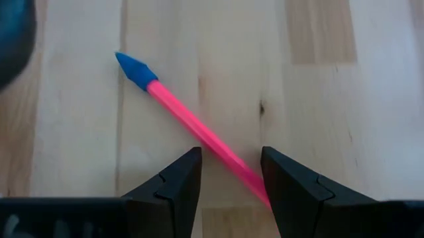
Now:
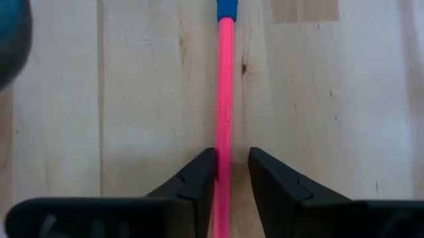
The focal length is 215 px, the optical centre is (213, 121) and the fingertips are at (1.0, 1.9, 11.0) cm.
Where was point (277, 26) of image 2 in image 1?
[294, 67]
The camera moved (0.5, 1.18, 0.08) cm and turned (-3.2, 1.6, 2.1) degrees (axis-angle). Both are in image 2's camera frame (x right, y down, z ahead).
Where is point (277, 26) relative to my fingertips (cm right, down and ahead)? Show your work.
Match in image 1: (294, 67)
Lens distortion: small
With the camera's turn undone = (294, 67) rotated by (3.2, -1.6, -2.1) degrees = (286, 52)
Disparity in y = 52 - 26 = 26 px
Pixels from centre = 52 - 121 = -69 px
Depth = (focal length × move down - pixels from centre × move ahead) / disparity = (215 × 1.18 - (-69) × 0.08) / 26 = (253.7 - (-5.52)) / 26 = 259.22 / 26 = 10.0 cm
Right of the camera = (x - centre x) × depth / focal length = (277 - 213) × 10.0 / 215 = 3.0 cm
Down from the camera = (y - centre y) × depth / focal length = (26 - 121) × 10.0 / 215 = -4.4 cm
From the fingertips = (right, down, depth) - fingertips = (3.0, -4.4, 10.0) - (1.0, 1.9, 11.0) = (2.0, -6.3, -1.0) cm
Would closing now pinch that exact spot? no
